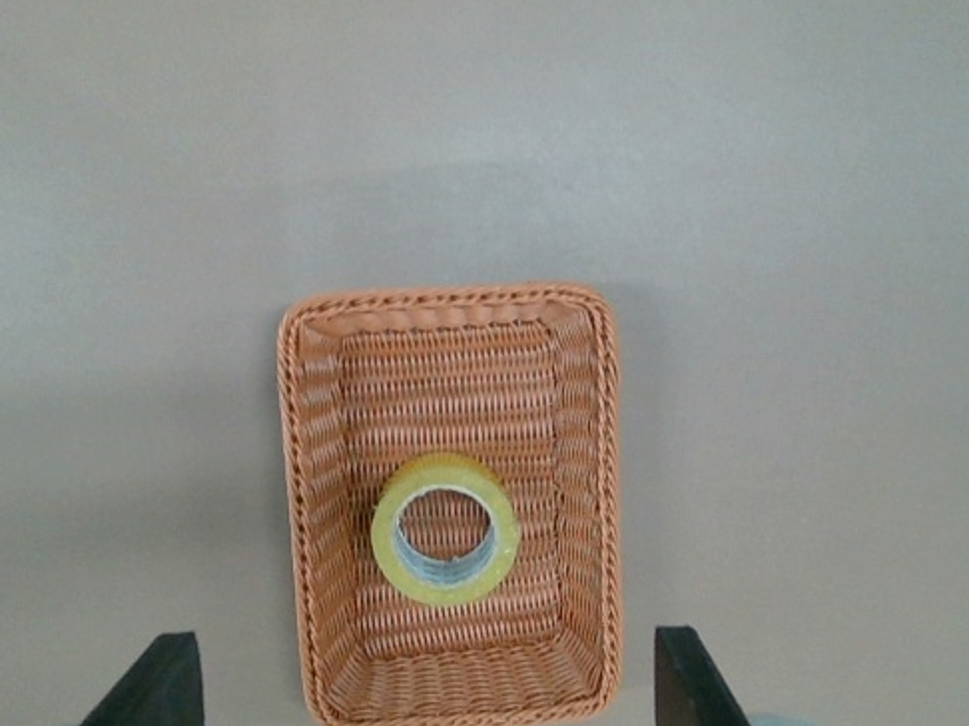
(1) Which of the tape or the basket at [495, 373] would need the larger backdrop to be photographed in full?
A) the tape
B) the basket
Solution: B
(2) Would the basket at [495, 373] slide through a gap that the tape only barely fits through?
A) no
B) yes
Solution: A
